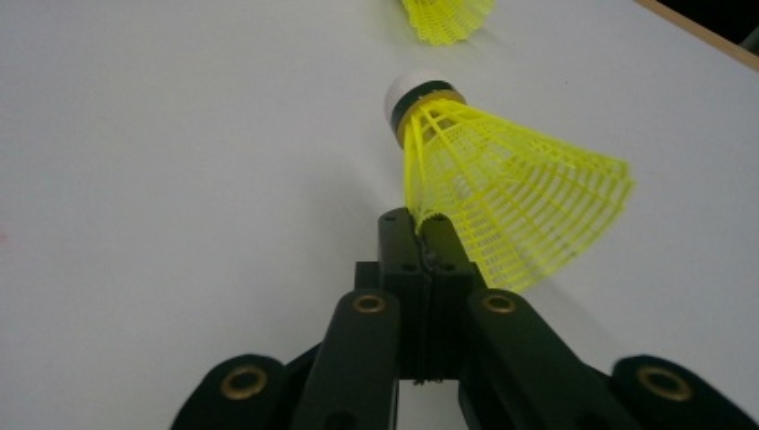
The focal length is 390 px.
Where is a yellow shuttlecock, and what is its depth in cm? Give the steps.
Pixel: (444, 20)
Edge pixels: (410, 22), (482, 22)
Size in pixels = 482 - 410 = 72 px
True size: about 5.0 cm
Distance from the camera = focal length * true size / size in pixels = 390 * 5.0 / 72 = 27.1 cm
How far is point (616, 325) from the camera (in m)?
0.157
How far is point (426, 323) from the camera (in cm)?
8.0
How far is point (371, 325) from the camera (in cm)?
6.6
